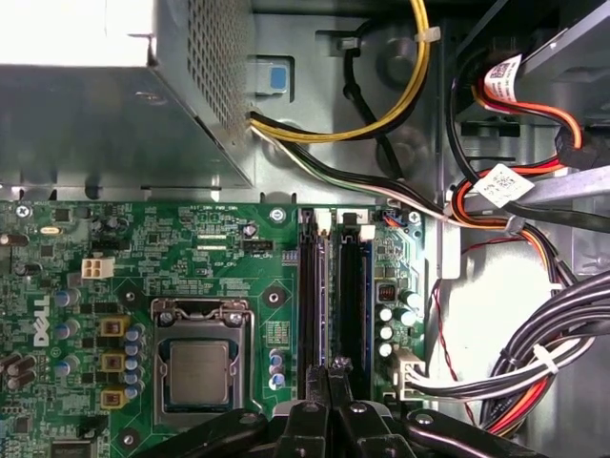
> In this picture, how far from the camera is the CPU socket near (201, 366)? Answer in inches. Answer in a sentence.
The CPU socket near (201, 366) sits about 7.6 inches away.
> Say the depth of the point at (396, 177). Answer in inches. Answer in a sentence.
The camera is 8.3 inches from the point at (396, 177).
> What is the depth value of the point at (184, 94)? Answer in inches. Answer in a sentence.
That's 3.0 inches.
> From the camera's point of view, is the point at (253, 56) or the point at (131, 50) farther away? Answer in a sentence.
That's the point at (253, 56).
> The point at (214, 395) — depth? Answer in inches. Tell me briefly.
Close to 7.6 inches.
